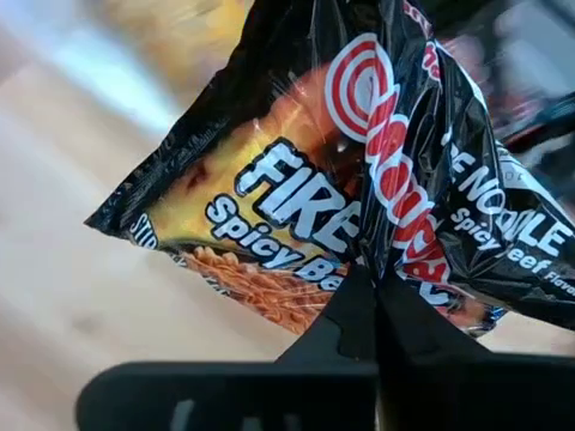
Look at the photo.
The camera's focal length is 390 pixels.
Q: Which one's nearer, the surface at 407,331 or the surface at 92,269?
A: the surface at 407,331
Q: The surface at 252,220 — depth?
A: about 110 mm
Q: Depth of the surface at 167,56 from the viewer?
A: about 300 mm
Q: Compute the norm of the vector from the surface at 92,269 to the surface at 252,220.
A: about 199 mm
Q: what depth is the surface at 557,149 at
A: about 272 mm
